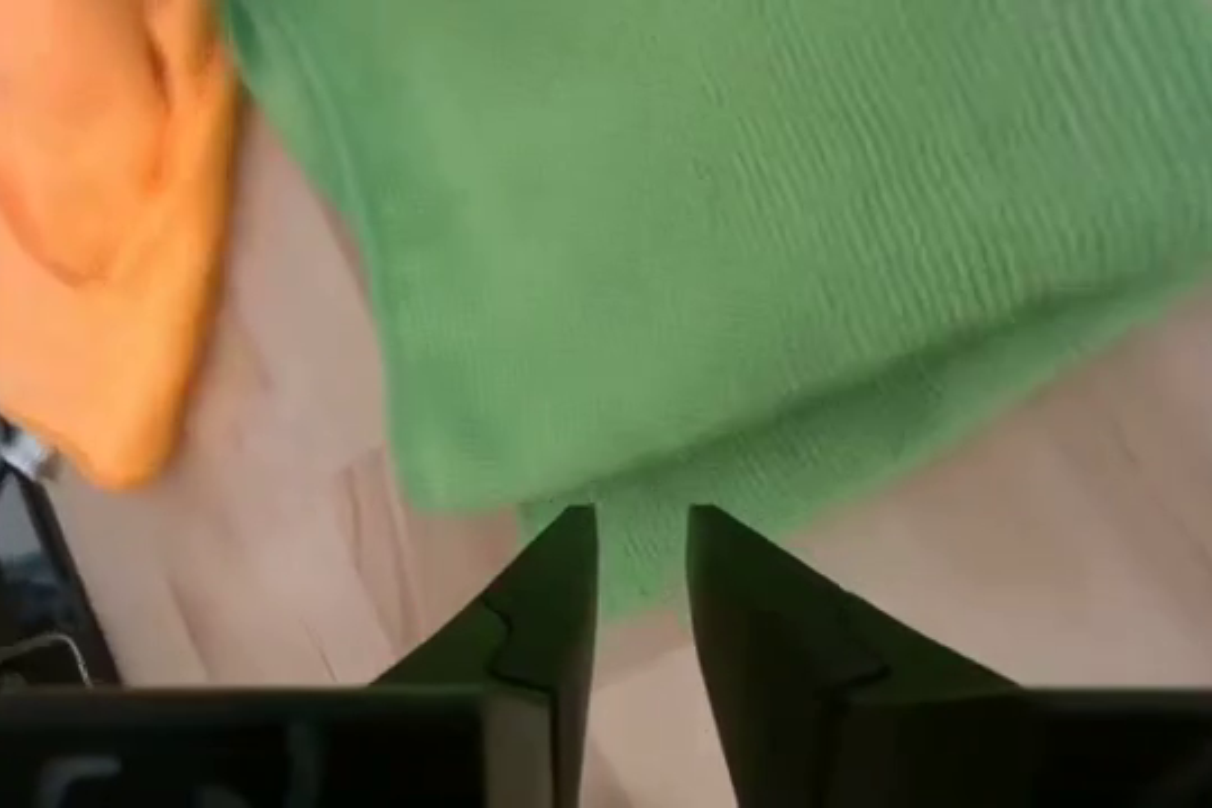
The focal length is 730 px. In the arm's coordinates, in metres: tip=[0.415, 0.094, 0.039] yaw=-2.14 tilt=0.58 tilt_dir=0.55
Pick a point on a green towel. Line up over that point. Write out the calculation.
Green towel: at (755, 225)
Where the gripper would land: (743, 476)
Error right in the image: about 0.002 m
Error up in the image: about 0.049 m
Image right, in the arm's axes = (cos(yaw), sin(yaw)) = (cos(-2.14), sin(-2.14)) = (-0.539, -0.842)
Image up, in the arm's axes = (-sin(yaw), cos(yaw)) = (0.842, -0.539)
Move = error right * image right + error up * image up = 0.002 * (-0.539, -0.842) + 0.049 * (0.842, -0.539) = (0.040, -0.028) m
Target = tip + move = (0.415, 0.094) + (0.040, -0.028) = (0.455, 0.066) m
Length of the move = sqrt(0.040^2 + (-0.028)^2) = 0.049 m
Lined up to begin with (within 0.02 m)? 0.049 >= 0.02, so no
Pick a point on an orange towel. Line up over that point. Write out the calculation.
Orange towel: at (72, 93)
Where the gripper would land: (743, 476)
Error right in the image: about -0.189 m
Error up in the image: about 0.094 m
Image right, in the arm's axes = (cos(yaw), sin(yaw)) = (cos(-2.14), sin(-2.14)) = (-0.539, -0.842)
Image up, in the arm's axes = (-sin(yaw), cos(yaw)) = (0.842, -0.539)
Move = error right * image right + error up * image up = -0.189 * (-0.539, -0.842) + 0.094 * (0.842, -0.539) = (0.181, 0.108) m
Target = tip + move = (0.415, 0.094) + (0.181, 0.108) = (0.596, 0.202) m
Length of the move = sqrt(0.181^2 + 0.108^2) = 0.211 m
Lined up to begin with (within 0.02 m)? 0.211 >= 0.02, so no
